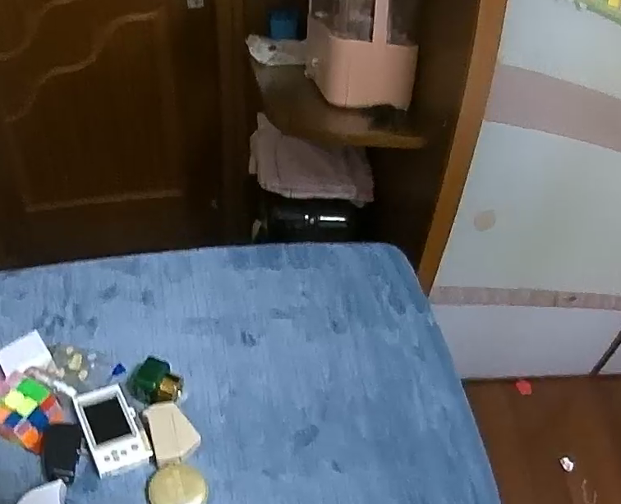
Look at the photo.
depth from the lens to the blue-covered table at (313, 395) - 0.50 m
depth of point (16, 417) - 0.38 m
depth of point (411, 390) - 0.52 m
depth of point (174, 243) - 1.67 m
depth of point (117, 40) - 1.20 m
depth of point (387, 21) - 0.86 m
